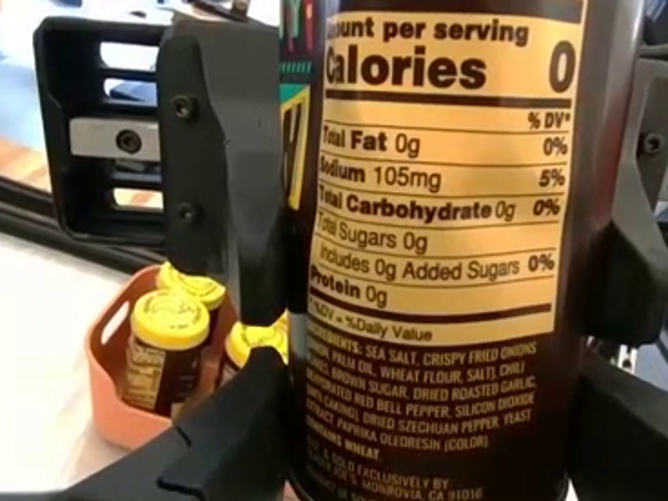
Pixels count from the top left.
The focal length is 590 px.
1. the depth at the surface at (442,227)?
0.072 m.
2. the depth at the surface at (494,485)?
0.080 m.
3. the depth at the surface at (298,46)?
0.080 m.
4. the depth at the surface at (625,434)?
0.075 m.
